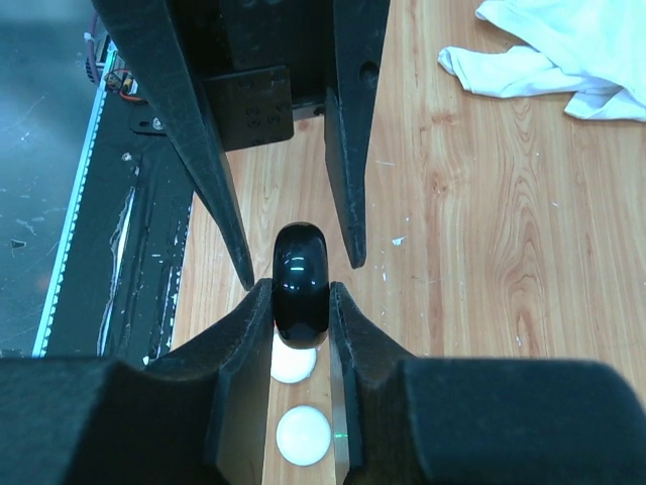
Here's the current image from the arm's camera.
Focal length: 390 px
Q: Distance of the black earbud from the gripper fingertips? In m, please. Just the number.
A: 0.015
